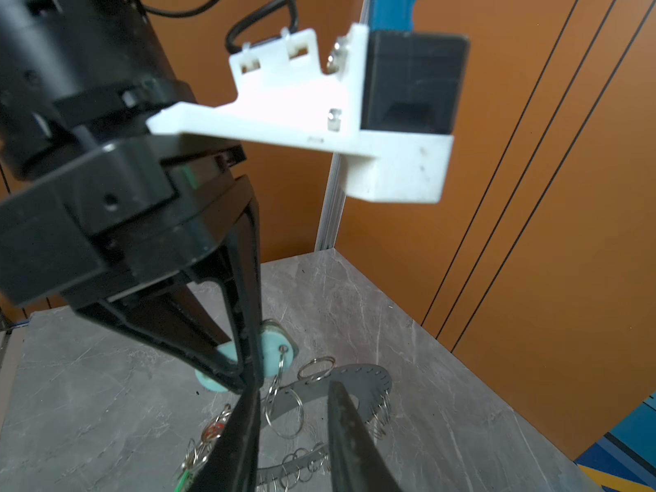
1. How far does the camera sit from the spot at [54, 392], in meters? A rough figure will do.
0.35 meters
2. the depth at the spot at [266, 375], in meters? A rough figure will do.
0.13 meters
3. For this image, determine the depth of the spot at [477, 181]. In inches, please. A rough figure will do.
20 inches
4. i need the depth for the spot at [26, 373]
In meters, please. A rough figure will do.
0.36 meters
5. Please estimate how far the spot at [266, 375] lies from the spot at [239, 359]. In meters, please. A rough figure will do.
0.02 meters
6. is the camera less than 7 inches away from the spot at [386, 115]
yes
